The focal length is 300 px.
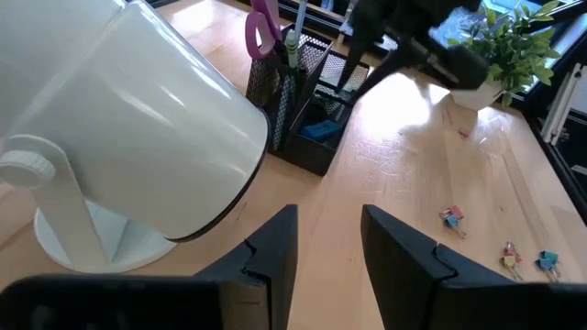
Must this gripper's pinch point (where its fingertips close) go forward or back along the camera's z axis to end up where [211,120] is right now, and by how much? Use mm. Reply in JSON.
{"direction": "forward", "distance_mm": 44}

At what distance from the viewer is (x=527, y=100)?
591mm

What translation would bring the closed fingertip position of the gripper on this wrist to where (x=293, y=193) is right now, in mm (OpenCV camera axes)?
(-12, 6, 181)

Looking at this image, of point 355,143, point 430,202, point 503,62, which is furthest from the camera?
point 503,62

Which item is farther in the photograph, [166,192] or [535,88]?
[535,88]

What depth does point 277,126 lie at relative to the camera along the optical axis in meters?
0.30

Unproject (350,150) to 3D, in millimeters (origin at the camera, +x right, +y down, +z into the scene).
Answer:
(67, -21, 366)

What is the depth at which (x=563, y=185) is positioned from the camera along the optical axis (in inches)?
17.55

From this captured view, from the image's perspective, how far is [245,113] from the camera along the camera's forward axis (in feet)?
0.57

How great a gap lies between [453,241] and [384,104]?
24.9 centimetres

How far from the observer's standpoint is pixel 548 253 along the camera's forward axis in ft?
1.03

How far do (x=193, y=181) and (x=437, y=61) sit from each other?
0.26m

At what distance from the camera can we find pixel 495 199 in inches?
14.62

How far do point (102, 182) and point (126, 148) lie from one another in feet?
0.07

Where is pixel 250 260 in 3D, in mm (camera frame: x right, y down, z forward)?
(-10, 20, 64)

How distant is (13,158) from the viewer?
0.11 m

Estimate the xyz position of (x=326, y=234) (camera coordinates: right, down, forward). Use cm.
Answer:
(2.7, 5.9, 26.6)

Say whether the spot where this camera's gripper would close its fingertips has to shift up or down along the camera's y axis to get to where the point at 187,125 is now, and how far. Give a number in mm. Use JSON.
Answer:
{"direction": "up", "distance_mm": 40}

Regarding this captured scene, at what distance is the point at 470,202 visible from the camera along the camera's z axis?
35.4cm

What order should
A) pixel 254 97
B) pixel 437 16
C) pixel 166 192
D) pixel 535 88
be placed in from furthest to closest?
pixel 535 88, pixel 254 97, pixel 437 16, pixel 166 192

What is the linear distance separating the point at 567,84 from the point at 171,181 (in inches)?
27.36

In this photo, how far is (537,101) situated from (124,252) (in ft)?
2.40

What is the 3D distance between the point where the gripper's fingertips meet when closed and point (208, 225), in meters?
0.09

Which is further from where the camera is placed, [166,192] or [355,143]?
[355,143]

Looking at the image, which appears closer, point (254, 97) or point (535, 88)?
point (254, 97)

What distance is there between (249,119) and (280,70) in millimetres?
117

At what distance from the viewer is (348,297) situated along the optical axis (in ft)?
0.75
